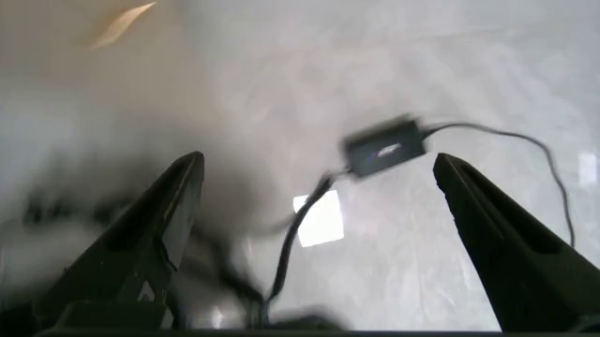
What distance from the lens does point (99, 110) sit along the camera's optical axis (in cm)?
68.5

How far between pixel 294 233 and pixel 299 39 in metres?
0.468

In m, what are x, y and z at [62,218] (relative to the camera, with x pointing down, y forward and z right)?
(0.115, 0.697, -0.543)

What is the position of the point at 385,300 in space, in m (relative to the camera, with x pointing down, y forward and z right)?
(0.346, 0.795, 0.229)

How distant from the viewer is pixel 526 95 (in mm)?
783

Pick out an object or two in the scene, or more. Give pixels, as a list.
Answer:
- black cable box (382, 148)

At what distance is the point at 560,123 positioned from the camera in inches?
31.47

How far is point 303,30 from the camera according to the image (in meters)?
0.716

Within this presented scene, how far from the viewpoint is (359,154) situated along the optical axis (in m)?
0.736

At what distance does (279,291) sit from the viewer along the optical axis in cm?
76.8

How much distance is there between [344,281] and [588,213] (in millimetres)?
710

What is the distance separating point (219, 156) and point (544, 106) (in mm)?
844

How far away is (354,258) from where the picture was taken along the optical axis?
0.775m

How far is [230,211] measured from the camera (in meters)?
0.740

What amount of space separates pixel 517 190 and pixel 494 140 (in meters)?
0.151
